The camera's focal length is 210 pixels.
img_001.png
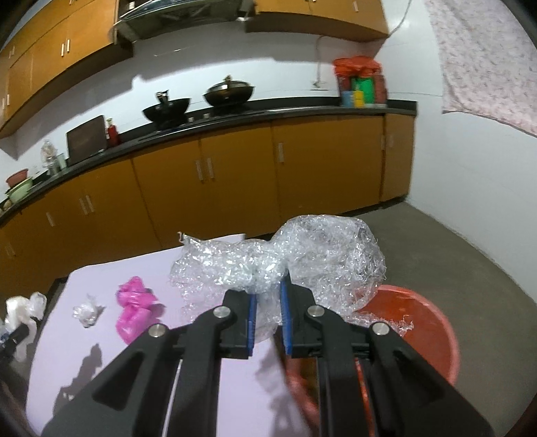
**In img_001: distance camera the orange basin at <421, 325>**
27.4 centimetres

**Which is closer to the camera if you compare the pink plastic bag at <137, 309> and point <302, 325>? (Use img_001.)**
point <302, 325>

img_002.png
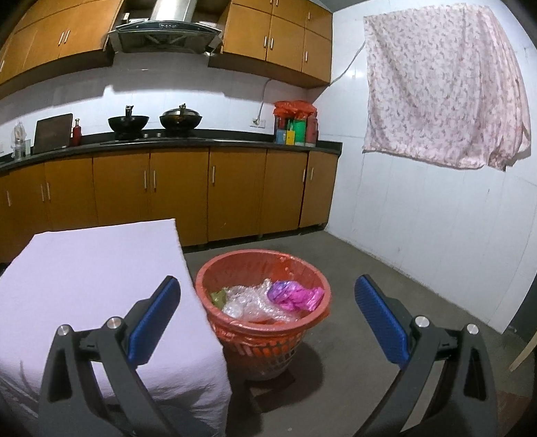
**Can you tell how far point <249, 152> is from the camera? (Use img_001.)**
106.7 centimetres

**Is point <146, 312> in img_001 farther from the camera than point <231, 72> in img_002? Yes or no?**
no

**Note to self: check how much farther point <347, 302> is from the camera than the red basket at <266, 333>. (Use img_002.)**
76.9 centimetres

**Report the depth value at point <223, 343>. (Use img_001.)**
6.5 centimetres

